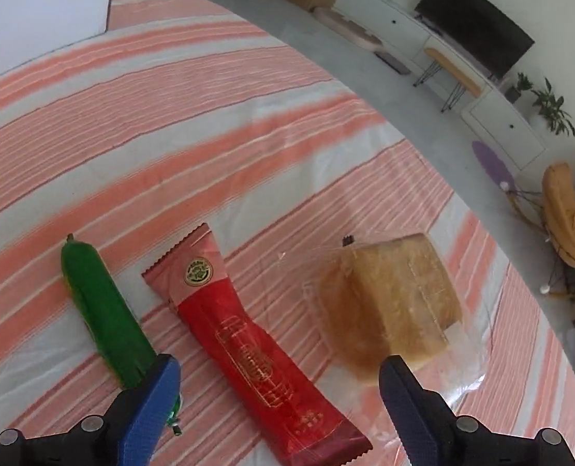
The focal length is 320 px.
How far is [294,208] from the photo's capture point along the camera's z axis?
20.5 centimetres

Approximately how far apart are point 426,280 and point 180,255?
120 mm

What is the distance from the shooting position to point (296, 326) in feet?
0.532

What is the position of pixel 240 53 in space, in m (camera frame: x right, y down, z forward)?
(-0.048, -0.195, 0.302)

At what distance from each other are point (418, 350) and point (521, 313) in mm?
222

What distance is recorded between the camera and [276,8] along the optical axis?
1994mm

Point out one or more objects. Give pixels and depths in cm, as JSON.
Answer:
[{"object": "long red snack packet", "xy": [252, 346], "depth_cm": 12.2}, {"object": "green sausage stick", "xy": [104, 312], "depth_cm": 11.1}]

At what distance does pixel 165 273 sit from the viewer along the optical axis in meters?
0.137

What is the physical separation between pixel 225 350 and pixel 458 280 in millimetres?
203

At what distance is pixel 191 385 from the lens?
0.127 meters

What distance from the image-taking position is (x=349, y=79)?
1.610 m

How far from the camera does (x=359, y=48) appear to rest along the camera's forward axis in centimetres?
202.3

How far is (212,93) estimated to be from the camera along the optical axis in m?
0.244

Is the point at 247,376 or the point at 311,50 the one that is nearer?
the point at 247,376

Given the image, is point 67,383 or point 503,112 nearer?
point 67,383

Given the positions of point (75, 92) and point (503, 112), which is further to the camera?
point (503, 112)

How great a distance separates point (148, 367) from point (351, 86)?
1.736 meters

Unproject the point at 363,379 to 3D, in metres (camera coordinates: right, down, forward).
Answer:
(0.041, 0.077, 0.152)
